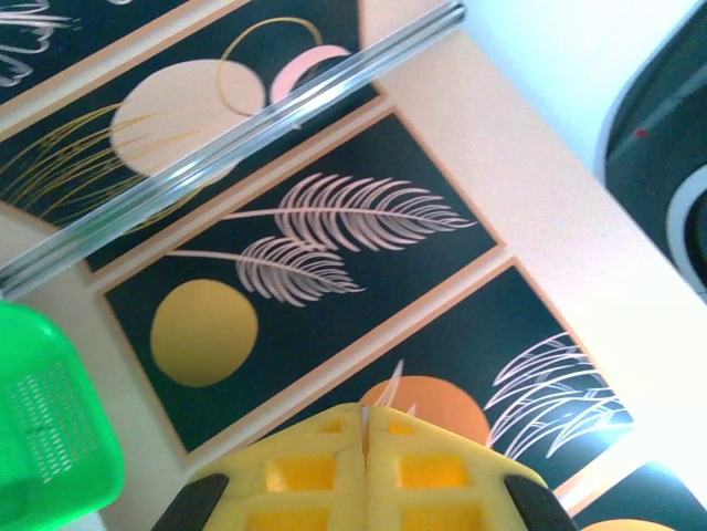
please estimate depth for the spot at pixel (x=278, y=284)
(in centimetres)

74.2 centimetres

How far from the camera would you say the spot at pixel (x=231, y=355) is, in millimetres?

718 millimetres

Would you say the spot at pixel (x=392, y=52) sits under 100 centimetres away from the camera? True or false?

true

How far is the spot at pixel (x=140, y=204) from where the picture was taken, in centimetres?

75.7 centimetres

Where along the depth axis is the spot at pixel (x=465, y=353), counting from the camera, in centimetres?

70.0 centimetres

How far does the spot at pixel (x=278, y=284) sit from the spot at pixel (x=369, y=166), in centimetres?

26.5 centimetres

